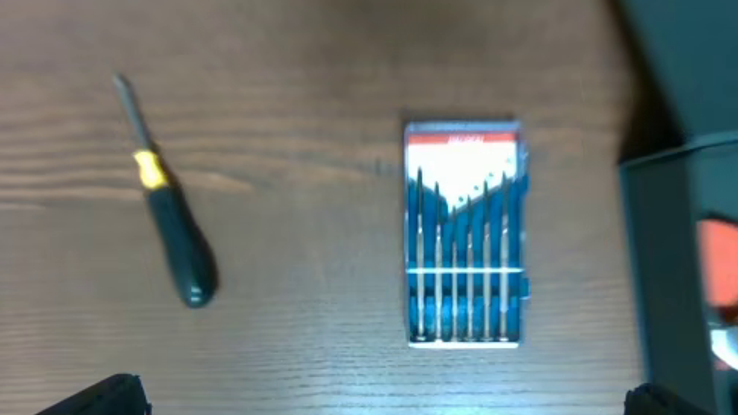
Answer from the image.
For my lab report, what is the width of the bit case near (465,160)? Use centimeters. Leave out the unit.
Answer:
7.0
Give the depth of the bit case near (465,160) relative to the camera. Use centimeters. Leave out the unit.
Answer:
29.7
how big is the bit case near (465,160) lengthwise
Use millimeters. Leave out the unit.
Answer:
136
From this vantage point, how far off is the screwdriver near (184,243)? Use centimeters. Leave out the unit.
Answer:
29.3
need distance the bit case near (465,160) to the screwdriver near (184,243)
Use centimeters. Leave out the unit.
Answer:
17.5
